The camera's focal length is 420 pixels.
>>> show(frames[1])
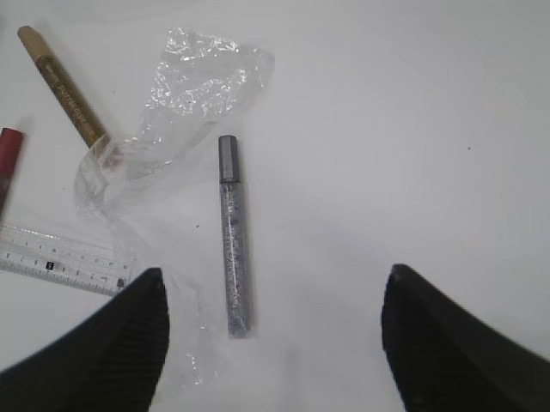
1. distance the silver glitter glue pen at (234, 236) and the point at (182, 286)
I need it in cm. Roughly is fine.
~5 centimeters.
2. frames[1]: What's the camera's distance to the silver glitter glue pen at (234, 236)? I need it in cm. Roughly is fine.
~27 centimeters.
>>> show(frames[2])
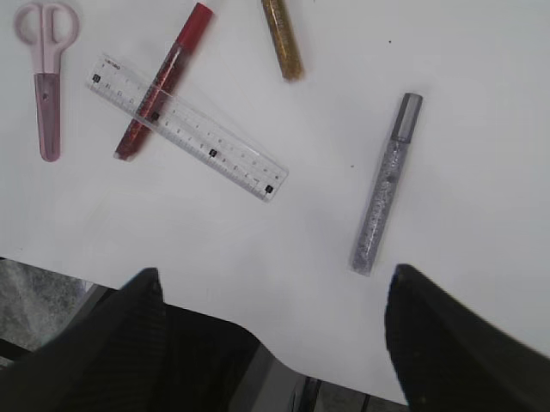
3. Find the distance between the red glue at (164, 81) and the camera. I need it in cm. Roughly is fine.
~31 centimeters.
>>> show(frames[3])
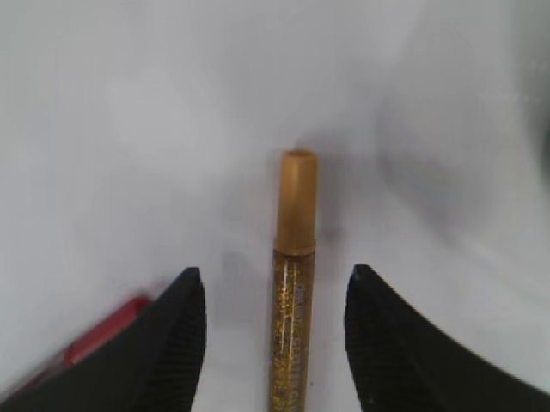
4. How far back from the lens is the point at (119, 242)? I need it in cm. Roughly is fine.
~15 centimeters.
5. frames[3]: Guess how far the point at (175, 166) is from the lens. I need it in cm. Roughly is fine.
~14 centimeters.
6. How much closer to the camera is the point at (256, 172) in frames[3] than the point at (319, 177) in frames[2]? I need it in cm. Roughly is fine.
17 centimeters.
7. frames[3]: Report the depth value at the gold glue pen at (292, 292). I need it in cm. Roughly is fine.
~14 centimeters.
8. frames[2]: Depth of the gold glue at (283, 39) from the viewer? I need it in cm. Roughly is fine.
~29 centimeters.
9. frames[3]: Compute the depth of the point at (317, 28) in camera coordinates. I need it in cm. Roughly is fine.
~13 centimeters.
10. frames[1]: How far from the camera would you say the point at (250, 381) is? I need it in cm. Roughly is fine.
~26 centimeters.
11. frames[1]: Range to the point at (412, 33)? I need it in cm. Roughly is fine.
~28 centimeters.
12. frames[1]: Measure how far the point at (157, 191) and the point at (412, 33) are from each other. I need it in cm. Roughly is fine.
~20 centimeters.
